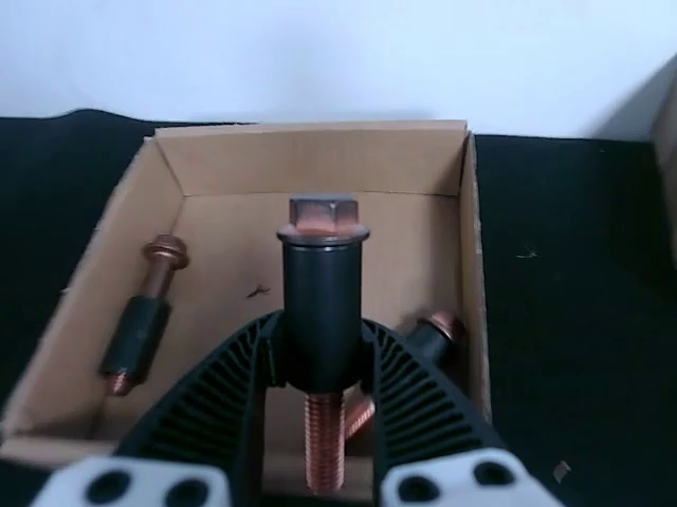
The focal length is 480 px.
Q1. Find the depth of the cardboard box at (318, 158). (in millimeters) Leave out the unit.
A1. 230

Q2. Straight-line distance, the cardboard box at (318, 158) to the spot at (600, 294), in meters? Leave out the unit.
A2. 0.14

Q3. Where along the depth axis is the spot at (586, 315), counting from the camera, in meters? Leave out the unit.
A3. 0.20

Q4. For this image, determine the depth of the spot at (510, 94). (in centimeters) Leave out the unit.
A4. 25

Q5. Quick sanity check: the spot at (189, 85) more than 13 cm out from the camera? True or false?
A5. True

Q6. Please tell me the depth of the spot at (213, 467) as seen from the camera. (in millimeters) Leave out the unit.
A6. 80

